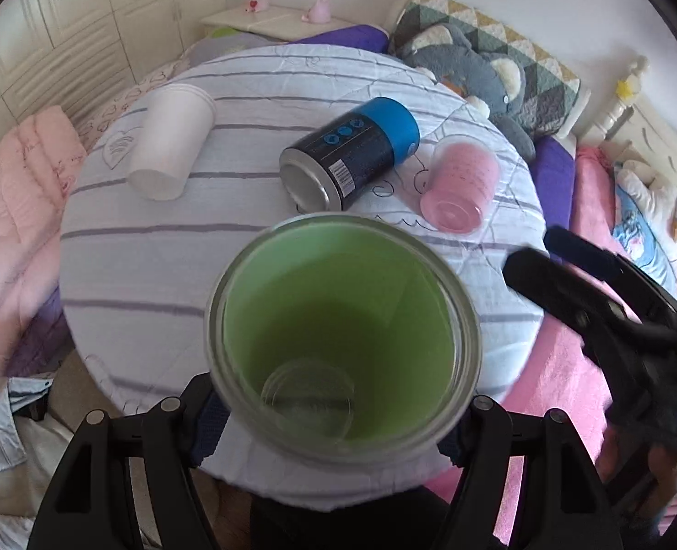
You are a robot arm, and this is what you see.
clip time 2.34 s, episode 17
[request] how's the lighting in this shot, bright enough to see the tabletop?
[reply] yes, bright enough
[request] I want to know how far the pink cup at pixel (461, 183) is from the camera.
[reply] 19 centimeters
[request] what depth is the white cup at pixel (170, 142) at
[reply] 18 centimeters
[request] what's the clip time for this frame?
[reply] 2.34 s
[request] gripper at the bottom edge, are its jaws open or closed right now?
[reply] The jaws are apart, one on each side of the green cup.
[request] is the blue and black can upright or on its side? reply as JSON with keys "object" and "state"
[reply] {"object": "can", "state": "on its side"}
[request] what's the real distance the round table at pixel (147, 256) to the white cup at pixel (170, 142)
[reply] 9 centimeters
